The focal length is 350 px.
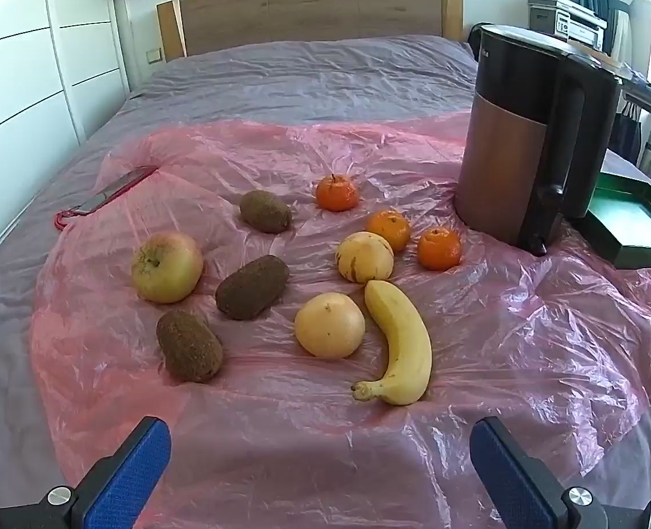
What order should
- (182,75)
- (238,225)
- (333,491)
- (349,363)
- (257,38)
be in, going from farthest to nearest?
(257,38), (182,75), (238,225), (349,363), (333,491)

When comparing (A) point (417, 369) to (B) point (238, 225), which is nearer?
(A) point (417, 369)

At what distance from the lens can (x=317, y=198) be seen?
392mm

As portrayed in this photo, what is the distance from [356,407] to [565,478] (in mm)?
146

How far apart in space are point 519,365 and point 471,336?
0.145 feet

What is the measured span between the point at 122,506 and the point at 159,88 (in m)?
1.455

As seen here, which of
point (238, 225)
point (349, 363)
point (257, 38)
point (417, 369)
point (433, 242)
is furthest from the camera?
point (257, 38)

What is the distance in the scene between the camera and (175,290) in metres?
0.298

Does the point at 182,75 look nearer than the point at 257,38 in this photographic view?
Yes

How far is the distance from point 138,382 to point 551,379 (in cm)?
29.8

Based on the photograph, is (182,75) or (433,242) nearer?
(433,242)

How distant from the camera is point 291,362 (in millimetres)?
242

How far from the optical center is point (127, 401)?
0.679 ft

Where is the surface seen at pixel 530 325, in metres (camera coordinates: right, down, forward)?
(0.164, 0.043, 0.243)

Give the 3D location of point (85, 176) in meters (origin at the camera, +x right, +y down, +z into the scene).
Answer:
(-0.478, -0.198, 0.581)

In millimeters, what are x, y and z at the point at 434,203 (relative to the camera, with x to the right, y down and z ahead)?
(129, -76, 404)

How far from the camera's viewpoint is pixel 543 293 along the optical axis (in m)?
0.274

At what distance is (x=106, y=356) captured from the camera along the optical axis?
0.784ft

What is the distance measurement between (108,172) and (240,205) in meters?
0.383

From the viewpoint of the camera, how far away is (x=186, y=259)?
1.007 feet

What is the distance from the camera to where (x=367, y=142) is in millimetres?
519

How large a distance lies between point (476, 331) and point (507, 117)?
0.207 meters

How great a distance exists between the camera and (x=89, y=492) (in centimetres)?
5.6
